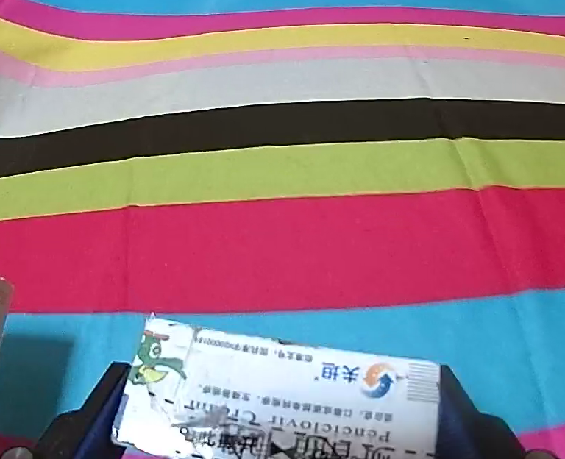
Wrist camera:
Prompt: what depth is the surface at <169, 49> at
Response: Looks like 14.1 in.

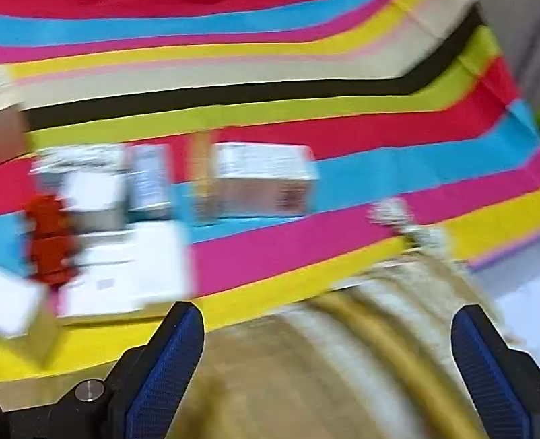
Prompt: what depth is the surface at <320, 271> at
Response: Looks like 11.3 in.

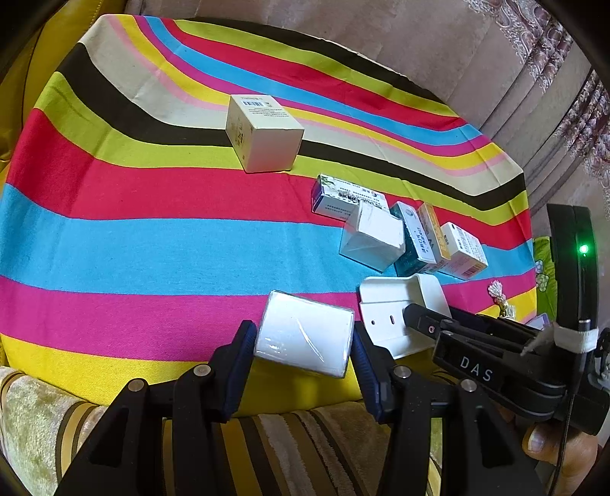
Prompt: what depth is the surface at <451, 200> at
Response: Looks like 13.9 in.

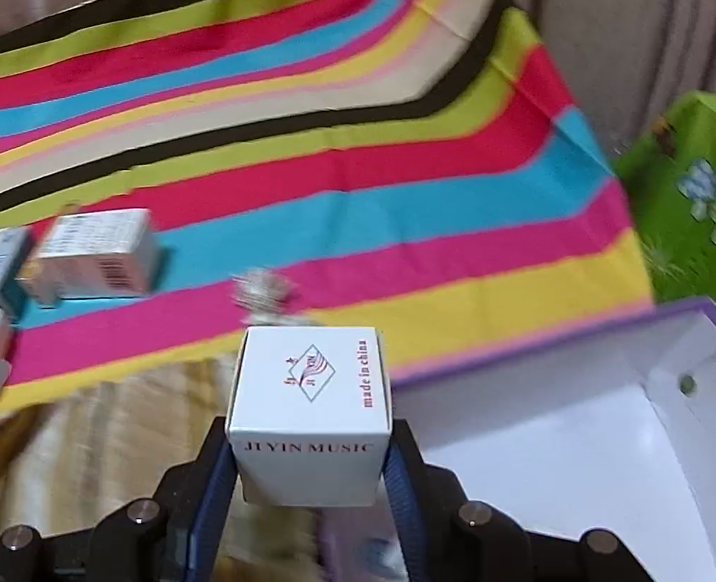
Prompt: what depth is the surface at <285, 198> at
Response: Looks like 12.2 in.

